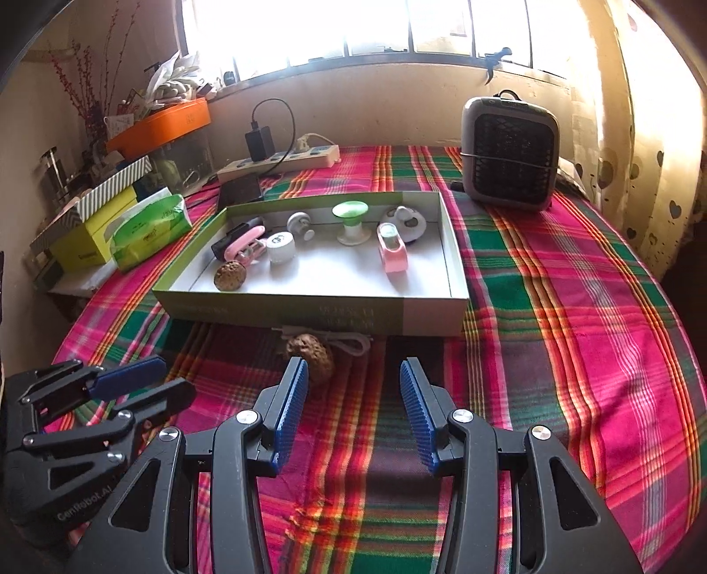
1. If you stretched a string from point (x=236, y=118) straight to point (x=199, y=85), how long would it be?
about 0.142 m
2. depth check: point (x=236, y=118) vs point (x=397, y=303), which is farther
point (x=236, y=118)
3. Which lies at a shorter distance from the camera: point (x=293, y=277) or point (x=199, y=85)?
point (x=293, y=277)
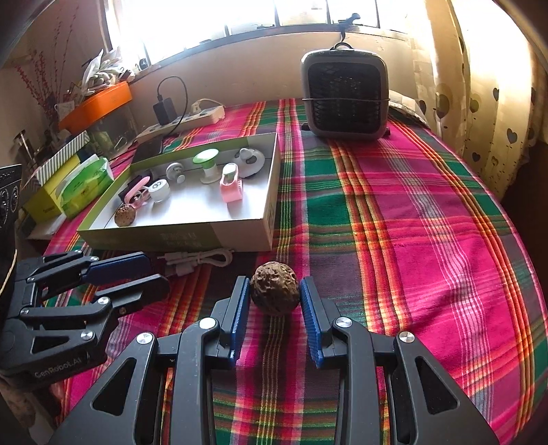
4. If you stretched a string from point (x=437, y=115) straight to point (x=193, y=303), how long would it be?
about 0.490 m
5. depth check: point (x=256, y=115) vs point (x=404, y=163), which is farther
point (x=256, y=115)
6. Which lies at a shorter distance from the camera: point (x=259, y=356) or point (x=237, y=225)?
point (x=259, y=356)
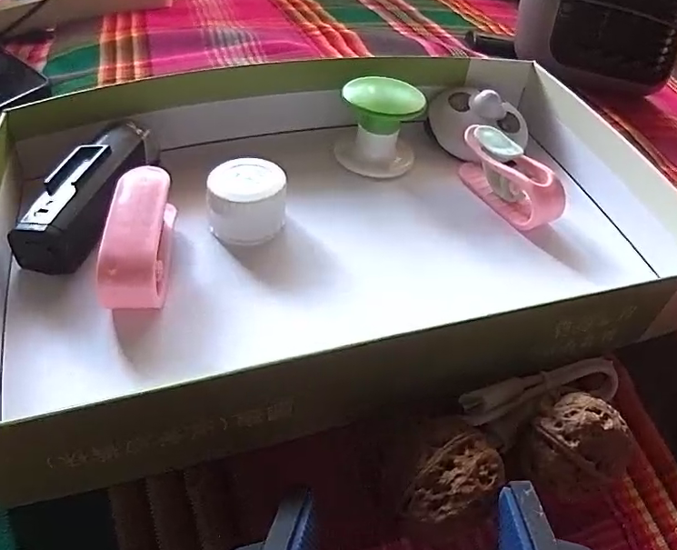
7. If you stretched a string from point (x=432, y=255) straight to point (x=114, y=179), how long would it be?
about 0.115 m
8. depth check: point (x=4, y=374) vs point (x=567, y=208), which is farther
point (x=567, y=208)
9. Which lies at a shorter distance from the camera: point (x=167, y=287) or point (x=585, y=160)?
point (x=167, y=287)
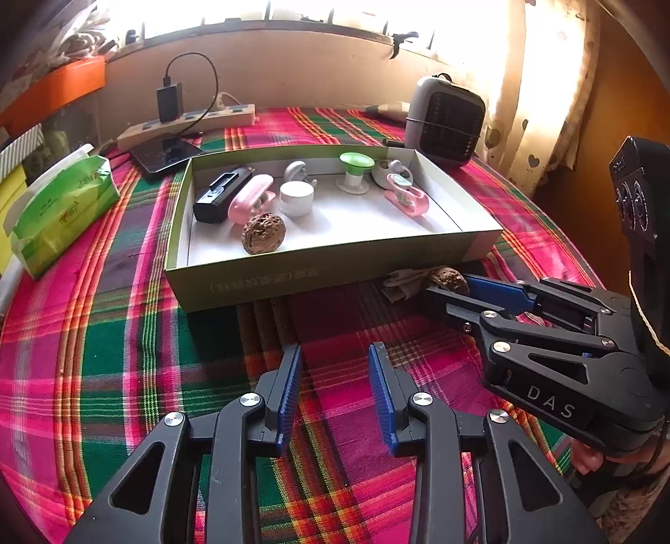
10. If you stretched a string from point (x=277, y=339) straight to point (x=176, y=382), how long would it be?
about 0.061 m
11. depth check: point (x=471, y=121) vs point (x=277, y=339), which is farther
point (x=471, y=121)
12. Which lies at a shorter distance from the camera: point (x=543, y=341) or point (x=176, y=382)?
point (x=543, y=341)
